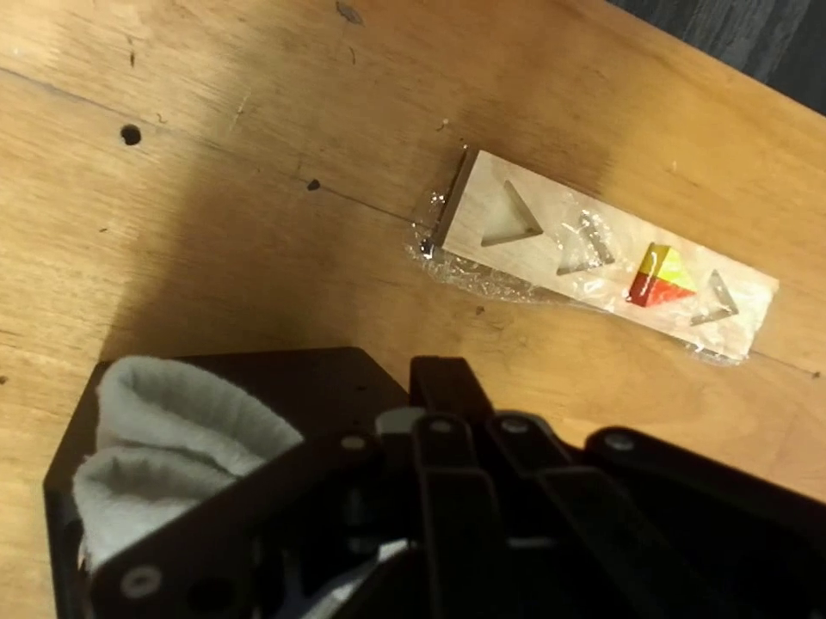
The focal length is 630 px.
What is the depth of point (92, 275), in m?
0.30
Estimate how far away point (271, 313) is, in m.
0.33
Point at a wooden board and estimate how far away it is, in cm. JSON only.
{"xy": [526, 226], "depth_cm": 32.9}
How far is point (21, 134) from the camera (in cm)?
28.5
